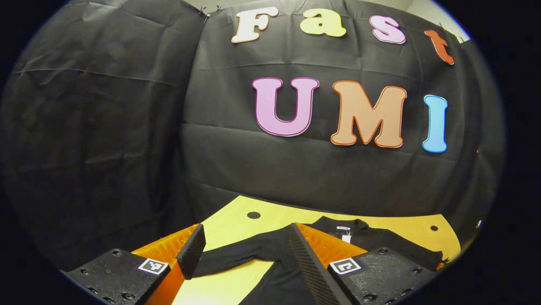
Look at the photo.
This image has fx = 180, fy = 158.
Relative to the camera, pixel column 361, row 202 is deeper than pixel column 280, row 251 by 278 millimetres.
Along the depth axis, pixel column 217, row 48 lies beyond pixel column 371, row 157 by 195 millimetres.
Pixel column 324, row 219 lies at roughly 583 millimetres from the camera.
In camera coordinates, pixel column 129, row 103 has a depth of 513 millimetres.
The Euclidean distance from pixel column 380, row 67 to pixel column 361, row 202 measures 719 millimetres.
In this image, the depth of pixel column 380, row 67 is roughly 577 millimetres.
